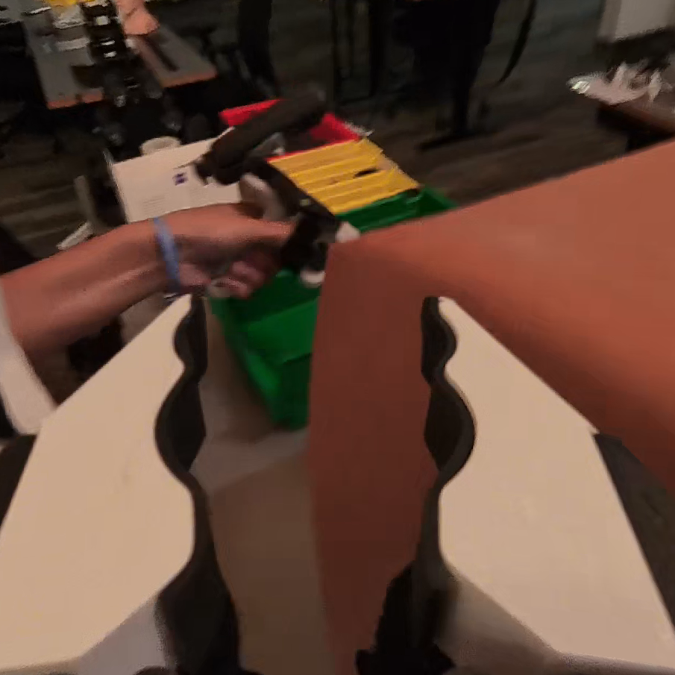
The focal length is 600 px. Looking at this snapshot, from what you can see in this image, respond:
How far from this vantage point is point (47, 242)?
10.096 ft

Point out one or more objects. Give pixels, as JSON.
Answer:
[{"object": "green bin", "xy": [273, 346]}, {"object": "red bin", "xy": [233, 117]}]

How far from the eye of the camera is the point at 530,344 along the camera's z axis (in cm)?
20.7

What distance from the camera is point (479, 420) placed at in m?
0.095

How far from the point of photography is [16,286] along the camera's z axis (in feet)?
1.566
